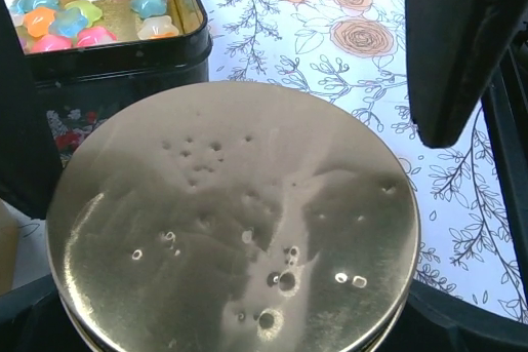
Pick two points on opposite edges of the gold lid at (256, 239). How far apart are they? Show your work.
Real size ≈ 7.7 cm
Endpoints: (50, 256), (418, 226)
Apparent size = √((418 - 50)² + (256 - 226)²) = 369 px
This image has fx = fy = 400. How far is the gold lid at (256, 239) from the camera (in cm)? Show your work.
Depth = focal length × real size / apparent size = 400 × 7.7 / 369 = 8.3 cm
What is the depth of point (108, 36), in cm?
21.1
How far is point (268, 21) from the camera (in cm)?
24.2
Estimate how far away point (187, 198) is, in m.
0.088
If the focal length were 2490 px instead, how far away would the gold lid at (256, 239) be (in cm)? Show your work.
Depth = focal length × real size / apparent size = 2490 × 7.7 / 369 = 52.0 cm
